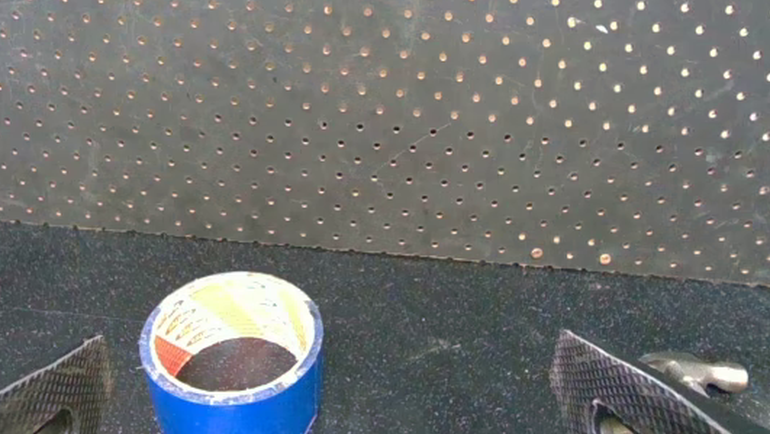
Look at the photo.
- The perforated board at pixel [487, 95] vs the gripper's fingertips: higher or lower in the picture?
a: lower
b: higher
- b
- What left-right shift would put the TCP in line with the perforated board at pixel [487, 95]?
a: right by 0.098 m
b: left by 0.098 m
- a
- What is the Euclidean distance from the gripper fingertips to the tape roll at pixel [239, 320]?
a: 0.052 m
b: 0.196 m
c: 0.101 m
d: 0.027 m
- b
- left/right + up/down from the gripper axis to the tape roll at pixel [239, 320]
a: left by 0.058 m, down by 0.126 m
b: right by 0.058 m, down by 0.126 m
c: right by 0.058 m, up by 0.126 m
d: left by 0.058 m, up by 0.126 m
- a
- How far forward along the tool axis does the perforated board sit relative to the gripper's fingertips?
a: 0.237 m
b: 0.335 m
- a
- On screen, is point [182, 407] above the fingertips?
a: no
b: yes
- a
